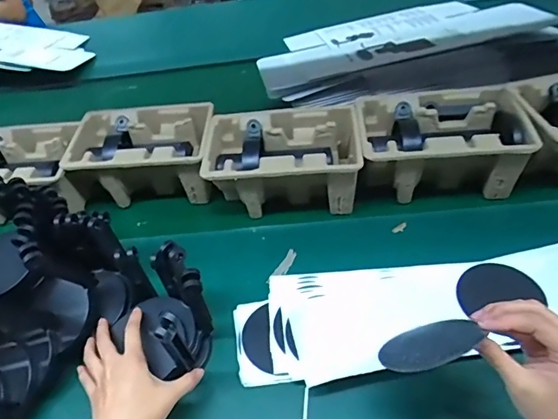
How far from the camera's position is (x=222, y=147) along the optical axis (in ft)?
2.38

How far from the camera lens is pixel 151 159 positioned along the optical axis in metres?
0.66

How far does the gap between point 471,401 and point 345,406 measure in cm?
13.0

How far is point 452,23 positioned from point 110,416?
2.653 ft

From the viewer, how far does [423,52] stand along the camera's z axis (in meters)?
0.77

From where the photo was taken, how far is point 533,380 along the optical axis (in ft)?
1.25

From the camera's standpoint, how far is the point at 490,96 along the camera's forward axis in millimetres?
678

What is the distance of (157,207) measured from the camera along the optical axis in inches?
29.65

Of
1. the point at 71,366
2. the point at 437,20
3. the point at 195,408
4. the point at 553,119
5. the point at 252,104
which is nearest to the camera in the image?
the point at 195,408

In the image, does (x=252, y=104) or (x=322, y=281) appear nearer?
(x=322, y=281)

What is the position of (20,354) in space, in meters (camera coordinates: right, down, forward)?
(-0.314, 0.177, 0.529)

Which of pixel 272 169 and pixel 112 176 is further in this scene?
pixel 112 176

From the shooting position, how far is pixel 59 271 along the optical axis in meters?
0.53

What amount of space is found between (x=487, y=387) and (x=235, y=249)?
1.138 feet

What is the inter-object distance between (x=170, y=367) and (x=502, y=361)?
33.0 centimetres

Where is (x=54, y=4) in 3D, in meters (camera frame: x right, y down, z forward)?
(-1.027, -0.937, 2.003)

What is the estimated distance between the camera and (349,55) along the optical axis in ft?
2.63

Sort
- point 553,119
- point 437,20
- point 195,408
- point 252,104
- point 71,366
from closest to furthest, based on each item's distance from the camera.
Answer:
point 195,408, point 71,366, point 553,119, point 437,20, point 252,104

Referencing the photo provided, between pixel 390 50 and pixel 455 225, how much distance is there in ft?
1.09

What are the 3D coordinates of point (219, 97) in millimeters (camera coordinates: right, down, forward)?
(-137, -257, 1024)

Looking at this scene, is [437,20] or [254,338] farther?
[437,20]

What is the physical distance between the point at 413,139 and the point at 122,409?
50.1 cm

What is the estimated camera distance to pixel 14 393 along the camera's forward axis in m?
0.51
